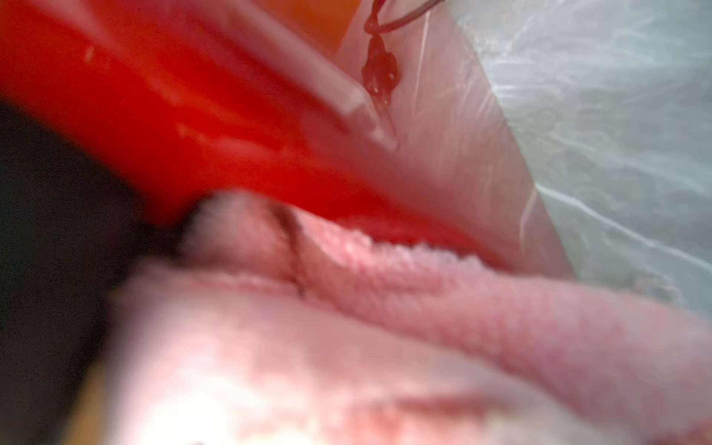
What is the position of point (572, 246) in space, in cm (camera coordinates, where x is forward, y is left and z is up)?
(10.7, -9.6, -1.2)

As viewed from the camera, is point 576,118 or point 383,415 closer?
point 383,415

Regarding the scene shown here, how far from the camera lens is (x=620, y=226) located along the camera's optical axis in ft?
0.32

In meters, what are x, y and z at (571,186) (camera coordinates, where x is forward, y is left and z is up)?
(0.114, -0.103, 0.013)

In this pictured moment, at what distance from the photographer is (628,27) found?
121mm

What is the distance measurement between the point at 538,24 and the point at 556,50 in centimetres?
2.7

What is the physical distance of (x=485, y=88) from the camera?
0.17 meters

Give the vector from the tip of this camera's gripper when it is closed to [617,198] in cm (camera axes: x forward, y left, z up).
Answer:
(0.7, -11.0, 5.8)

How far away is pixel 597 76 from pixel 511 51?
56 mm

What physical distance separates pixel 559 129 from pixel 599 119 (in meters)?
0.01

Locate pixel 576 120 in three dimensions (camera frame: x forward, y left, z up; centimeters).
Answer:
(12.2, -11.2, 4.4)

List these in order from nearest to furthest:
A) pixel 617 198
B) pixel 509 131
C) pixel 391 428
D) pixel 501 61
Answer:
pixel 391 428
pixel 617 198
pixel 509 131
pixel 501 61

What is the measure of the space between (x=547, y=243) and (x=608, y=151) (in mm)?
45

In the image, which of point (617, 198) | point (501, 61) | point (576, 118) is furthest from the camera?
point (501, 61)

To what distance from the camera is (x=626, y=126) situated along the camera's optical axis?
108mm

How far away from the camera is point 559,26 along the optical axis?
14.5cm

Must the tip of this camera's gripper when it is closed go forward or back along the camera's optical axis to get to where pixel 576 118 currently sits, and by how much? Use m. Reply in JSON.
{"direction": "forward", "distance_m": 0.027}

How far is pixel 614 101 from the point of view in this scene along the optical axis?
0.11 metres

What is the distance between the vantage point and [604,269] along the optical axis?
0.10 meters

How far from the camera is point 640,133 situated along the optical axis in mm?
104

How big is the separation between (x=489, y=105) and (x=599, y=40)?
5.3 cm

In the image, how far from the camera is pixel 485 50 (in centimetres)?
17.7

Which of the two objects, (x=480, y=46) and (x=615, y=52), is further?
(x=480, y=46)

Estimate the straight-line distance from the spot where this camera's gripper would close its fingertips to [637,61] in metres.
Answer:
0.18

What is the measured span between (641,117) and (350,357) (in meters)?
0.15

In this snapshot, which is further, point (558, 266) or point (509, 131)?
point (509, 131)
